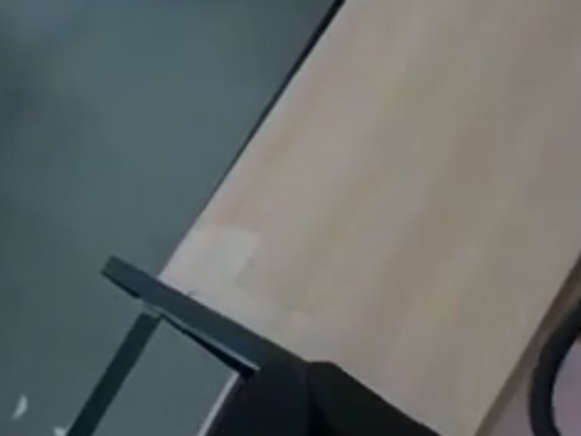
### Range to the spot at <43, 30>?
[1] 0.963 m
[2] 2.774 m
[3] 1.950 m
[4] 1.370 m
[2]

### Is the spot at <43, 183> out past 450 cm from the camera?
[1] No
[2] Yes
[1]

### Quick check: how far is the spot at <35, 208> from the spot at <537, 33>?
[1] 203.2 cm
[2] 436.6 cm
[1]

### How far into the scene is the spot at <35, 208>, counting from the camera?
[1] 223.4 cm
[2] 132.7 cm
[1]

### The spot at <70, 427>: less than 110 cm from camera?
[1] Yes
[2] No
[2]

